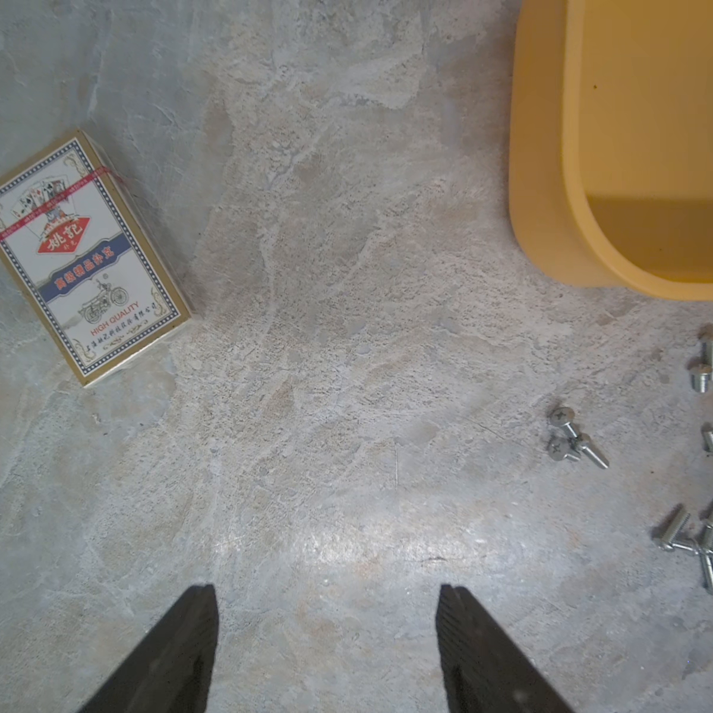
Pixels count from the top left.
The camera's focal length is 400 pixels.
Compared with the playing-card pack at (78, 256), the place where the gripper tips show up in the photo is lower.
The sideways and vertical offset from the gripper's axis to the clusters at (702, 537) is 7.9 inches to the right and 3.4 inches down.
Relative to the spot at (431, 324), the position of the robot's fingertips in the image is lower.
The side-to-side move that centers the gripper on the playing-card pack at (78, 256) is 4.3 inches to the left.
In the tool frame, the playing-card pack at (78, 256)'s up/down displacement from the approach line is 2.0 inches up.
